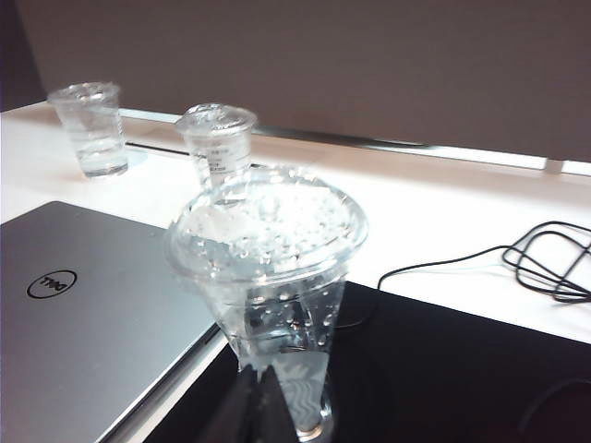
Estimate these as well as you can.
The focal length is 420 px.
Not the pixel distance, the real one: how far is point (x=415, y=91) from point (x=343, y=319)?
388 millimeters
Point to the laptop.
(x=93, y=315)
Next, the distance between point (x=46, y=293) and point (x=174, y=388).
About 158 millimeters apart.
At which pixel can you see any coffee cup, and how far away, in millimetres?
(x=269, y=240), 174 millimeters
